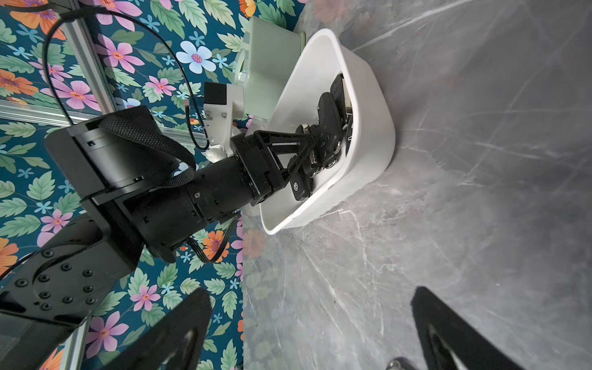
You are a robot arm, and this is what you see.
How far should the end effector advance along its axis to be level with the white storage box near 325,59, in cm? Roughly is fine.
About 21 cm.
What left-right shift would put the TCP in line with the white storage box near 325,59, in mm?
22 mm right.
